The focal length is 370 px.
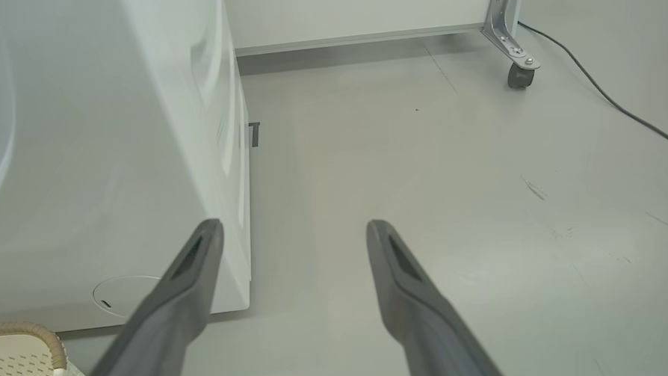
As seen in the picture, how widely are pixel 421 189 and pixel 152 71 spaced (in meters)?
0.46

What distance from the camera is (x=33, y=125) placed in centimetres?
19.4

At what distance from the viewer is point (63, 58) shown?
0.17 meters

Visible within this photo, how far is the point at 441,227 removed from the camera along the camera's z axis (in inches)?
21.11

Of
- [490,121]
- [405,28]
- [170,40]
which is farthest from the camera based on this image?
[405,28]

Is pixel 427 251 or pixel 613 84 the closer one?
pixel 427 251

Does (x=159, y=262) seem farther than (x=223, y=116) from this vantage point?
No

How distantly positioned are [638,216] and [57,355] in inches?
27.77

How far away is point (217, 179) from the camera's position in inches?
12.64

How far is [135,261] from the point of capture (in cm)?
30.4

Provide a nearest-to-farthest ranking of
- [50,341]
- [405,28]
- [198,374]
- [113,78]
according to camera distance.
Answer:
[113,78] → [50,341] → [198,374] → [405,28]

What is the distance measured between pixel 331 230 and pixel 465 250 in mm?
176

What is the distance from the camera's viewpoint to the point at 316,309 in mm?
440

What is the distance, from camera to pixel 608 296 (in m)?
0.47

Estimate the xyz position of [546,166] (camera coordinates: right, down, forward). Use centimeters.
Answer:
(33.0, -3.4, 62.5)

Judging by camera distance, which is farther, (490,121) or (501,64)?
(501,64)

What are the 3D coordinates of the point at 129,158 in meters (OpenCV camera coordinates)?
(-0.133, -0.020, 0.226)

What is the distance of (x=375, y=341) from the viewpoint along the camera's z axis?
0.42 metres

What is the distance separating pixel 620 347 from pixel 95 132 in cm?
54.1

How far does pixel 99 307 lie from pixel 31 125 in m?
0.23

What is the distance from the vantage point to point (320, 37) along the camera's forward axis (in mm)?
792

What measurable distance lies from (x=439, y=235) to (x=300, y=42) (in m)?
0.51

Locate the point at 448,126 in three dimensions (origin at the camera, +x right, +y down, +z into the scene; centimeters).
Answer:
(20.3, -10.9, 69.7)
